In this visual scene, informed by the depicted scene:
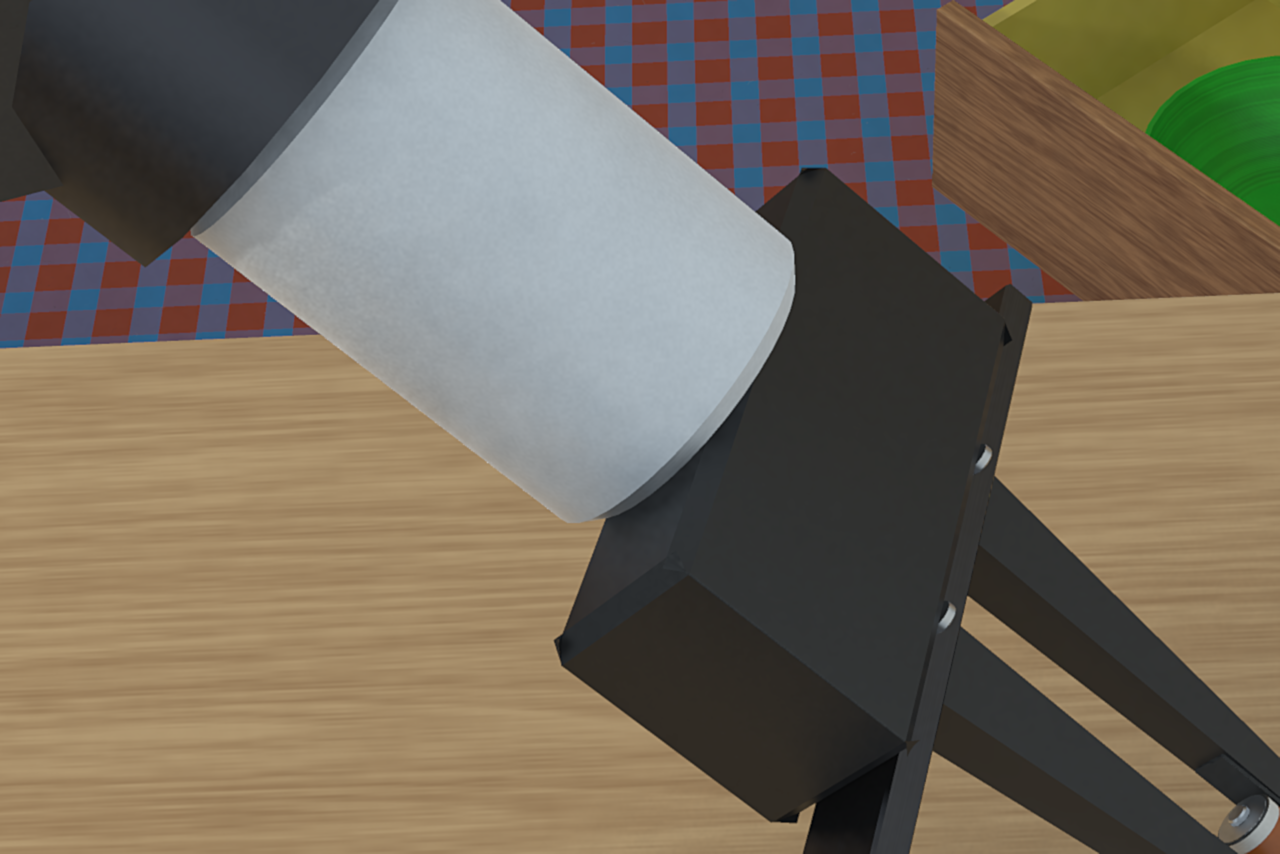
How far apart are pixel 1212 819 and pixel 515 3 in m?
1.419

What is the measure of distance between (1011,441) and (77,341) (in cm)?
117.1

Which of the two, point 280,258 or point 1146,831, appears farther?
point 1146,831

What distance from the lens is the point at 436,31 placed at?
0.351 m

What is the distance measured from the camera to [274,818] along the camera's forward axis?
587 millimetres

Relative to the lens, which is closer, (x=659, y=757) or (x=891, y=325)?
(x=891, y=325)

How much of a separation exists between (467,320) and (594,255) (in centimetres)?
1.9

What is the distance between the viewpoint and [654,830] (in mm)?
579

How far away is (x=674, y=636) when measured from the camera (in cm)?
35.5

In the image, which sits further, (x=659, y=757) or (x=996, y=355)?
(x=659, y=757)

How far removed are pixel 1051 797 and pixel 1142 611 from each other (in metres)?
0.224

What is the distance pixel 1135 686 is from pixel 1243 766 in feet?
0.075

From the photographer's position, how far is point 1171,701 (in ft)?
1.371

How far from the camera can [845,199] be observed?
41.1 centimetres

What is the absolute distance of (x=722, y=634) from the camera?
1.156 feet

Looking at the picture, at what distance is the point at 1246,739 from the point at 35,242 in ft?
4.791

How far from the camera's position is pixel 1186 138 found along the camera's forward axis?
4.951 ft

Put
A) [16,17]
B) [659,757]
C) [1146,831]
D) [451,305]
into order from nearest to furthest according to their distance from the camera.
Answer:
1. [16,17]
2. [451,305]
3. [1146,831]
4. [659,757]

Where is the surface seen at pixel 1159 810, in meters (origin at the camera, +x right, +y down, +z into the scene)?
(0.077, 0.057, 0.402)

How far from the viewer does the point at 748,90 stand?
1847 mm

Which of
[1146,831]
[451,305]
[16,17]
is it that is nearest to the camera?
[16,17]

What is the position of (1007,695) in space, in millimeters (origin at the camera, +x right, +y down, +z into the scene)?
(53, 39, 392)

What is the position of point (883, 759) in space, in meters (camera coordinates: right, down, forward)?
(0.033, 0.044, 0.363)
